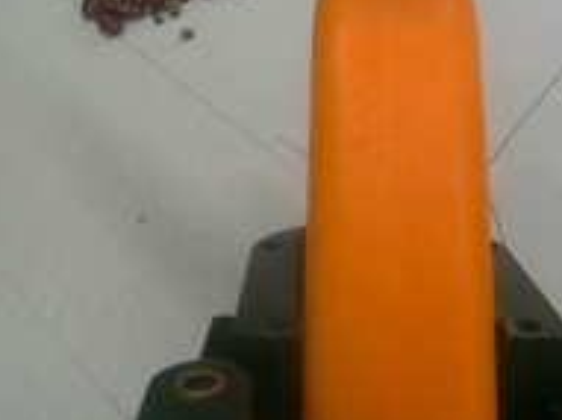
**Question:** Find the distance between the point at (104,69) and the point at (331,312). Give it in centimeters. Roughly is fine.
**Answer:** 21

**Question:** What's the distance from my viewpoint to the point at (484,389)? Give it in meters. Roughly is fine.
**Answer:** 0.07

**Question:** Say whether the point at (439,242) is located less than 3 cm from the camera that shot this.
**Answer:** No

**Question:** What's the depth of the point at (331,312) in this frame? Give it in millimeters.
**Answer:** 76

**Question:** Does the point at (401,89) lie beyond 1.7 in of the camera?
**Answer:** Yes

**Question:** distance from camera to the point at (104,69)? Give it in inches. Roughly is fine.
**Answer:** 10

